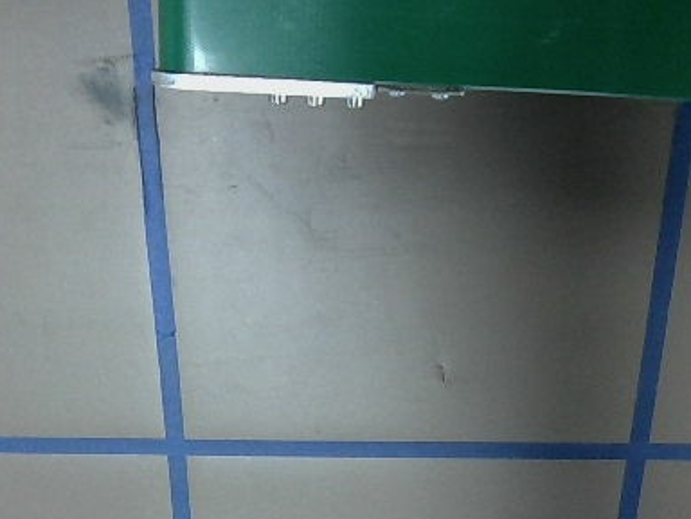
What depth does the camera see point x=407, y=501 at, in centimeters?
roughly 44.6 centimetres
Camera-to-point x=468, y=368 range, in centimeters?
roughly 42.0 centimetres
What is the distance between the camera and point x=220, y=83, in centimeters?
roughly 30.4 centimetres
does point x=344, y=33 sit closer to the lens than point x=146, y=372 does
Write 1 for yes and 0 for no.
1
